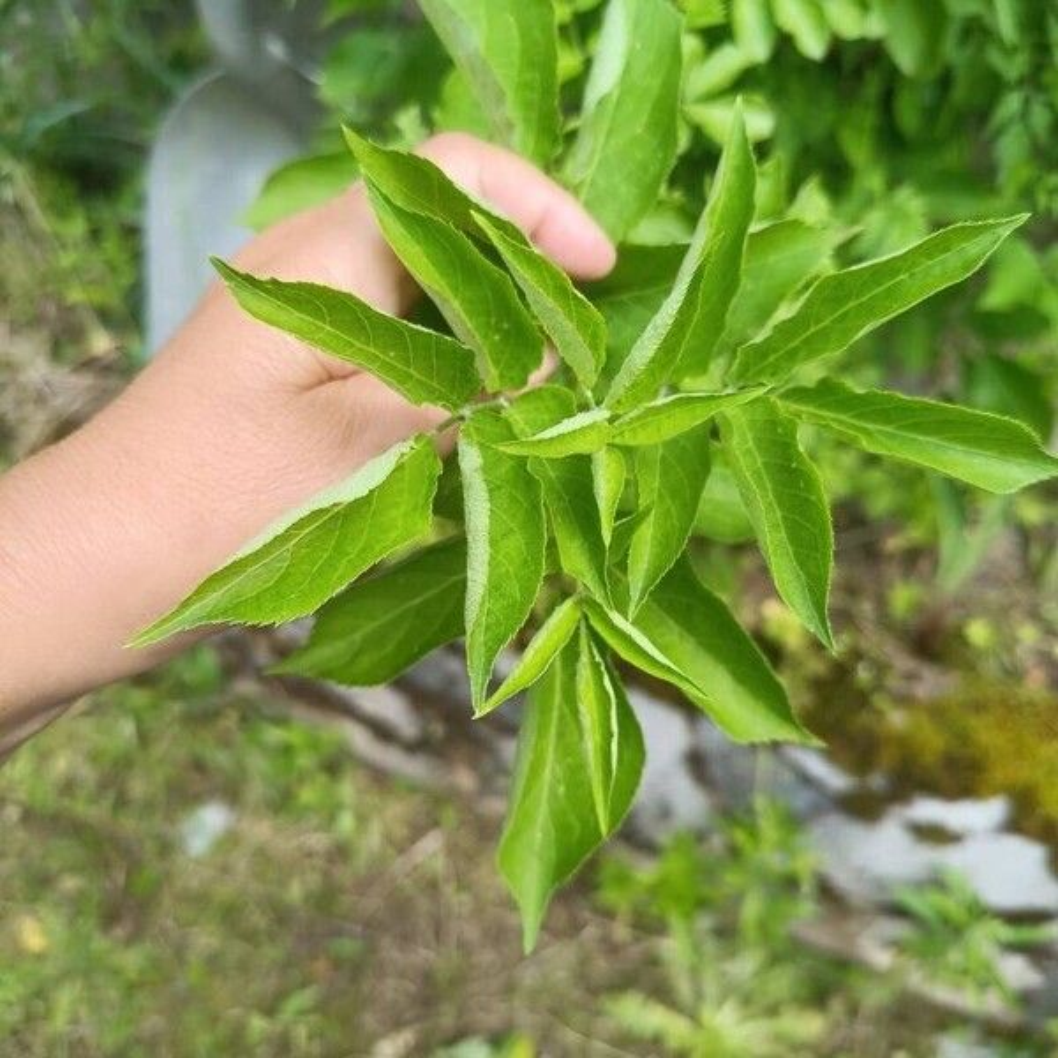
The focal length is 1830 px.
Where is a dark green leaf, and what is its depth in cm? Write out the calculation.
Location: (316, 547)
Endpoints: (140, 646), (439, 466)
Apparent size = sqrt((439 - 140)**2 + (646 - 466)**2) = 349 px
Physical size ~ 8.5 cm
Depth = focal length * physical size / apparent size = 1830 * 8.5 / 349 = 44.6 cm
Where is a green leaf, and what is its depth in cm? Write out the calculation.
Location: (552, 796)
Endpoints: (528, 951), (573, 640)
Apparent size = sqrt((573 - 528)**2 + (951 - 640)**2) = 314 px
Physical size ~ 8.6 cm
Depth = focal length * physical size / apparent size = 1830 * 8.6 / 314 = 50.1 cm
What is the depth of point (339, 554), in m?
0.448
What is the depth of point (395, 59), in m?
0.747
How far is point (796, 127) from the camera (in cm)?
72.2
